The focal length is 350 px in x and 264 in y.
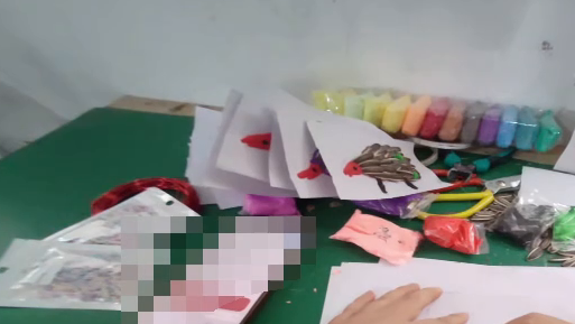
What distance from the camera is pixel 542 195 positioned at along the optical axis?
0.32m

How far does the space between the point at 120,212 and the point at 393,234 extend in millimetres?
257

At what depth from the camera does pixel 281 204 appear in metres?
0.39

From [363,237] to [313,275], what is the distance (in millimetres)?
65

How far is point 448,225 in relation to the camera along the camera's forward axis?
30.4 centimetres

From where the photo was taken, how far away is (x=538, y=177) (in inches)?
14.49

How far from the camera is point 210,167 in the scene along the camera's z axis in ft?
1.20

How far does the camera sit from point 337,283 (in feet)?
0.97

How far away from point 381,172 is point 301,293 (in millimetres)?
177

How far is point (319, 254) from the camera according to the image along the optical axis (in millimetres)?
331

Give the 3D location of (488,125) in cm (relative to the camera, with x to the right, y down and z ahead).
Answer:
(23.4, -7.4, 42.1)

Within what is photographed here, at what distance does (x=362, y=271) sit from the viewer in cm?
30.0

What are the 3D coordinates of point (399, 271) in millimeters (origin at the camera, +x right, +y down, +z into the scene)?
(85, 120, 289)

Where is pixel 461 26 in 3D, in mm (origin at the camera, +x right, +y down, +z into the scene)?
(196, -209, 447)

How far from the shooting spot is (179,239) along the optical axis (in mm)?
403
